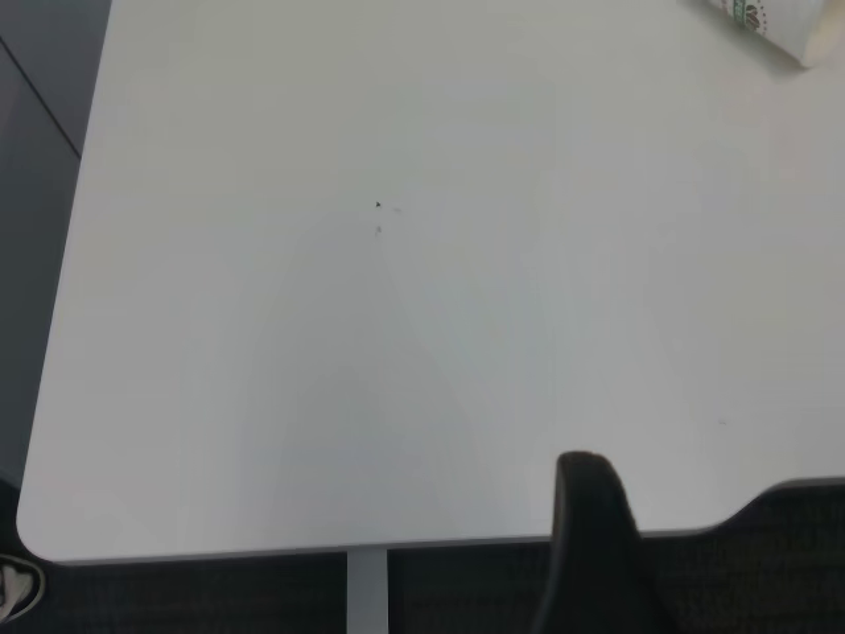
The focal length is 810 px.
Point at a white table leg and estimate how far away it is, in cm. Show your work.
Location: (365, 564)
Endpoints: (347, 591), (387, 591)
Size in pixels = 387 - 347 = 40 px
Actual size ~ 6.3 cm
Depth = focal length * actual size / size in pixels = 810 * 6.3 / 40 = 127.6 cm
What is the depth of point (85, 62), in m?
1.132
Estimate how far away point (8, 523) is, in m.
1.384
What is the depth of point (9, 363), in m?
1.013
